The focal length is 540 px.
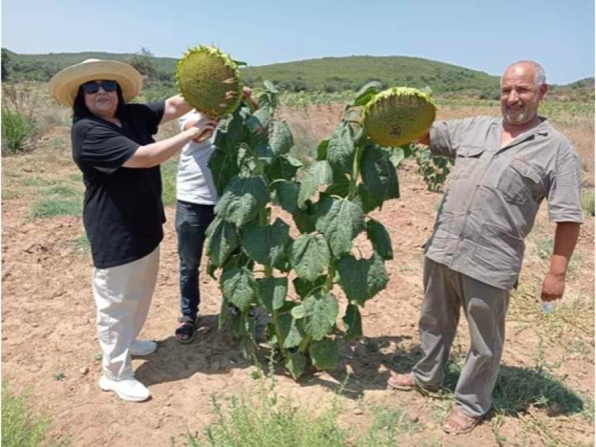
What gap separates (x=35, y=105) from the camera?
11.5m

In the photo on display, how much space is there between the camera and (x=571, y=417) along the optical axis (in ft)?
9.26

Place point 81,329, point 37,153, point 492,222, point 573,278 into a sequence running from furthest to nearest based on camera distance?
point 37,153 → point 573,278 → point 81,329 → point 492,222

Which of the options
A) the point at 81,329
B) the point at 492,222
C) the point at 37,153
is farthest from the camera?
the point at 37,153

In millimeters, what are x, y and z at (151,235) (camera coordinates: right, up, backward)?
(-748, -59, -2746)

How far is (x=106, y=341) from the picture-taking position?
9.13 feet

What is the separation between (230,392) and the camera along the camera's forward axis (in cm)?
281

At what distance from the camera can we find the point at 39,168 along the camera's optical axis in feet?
26.6

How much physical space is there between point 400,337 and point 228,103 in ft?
6.91

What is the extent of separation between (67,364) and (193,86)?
1.94 m

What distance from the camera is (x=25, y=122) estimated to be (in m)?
9.44

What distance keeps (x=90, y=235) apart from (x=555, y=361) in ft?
9.49

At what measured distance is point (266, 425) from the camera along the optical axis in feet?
6.75

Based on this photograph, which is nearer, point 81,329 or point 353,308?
point 353,308

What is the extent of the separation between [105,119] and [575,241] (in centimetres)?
219

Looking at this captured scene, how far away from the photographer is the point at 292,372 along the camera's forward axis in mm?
2811

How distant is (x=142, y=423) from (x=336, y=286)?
2.17 meters

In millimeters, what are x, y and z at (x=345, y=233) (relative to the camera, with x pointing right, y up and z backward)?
(208, -45, -2357)

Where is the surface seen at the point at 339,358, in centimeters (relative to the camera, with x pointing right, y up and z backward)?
(24, -80, -319)

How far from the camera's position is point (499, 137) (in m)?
2.42

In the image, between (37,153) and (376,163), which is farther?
(37,153)

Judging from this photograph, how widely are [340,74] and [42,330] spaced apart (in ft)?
229

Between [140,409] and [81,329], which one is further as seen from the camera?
[81,329]
